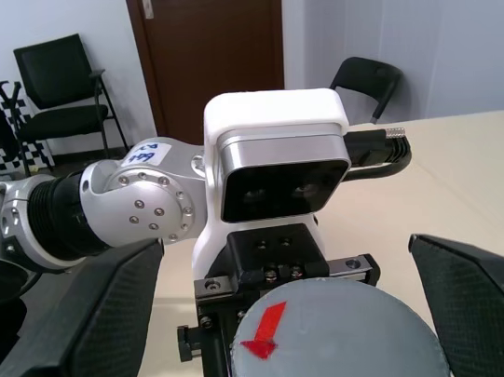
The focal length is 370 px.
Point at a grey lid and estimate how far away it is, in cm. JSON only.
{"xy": [355, 374], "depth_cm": 7.5}
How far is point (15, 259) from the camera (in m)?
0.23
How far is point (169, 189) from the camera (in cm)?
20.6
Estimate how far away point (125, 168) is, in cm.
20.7
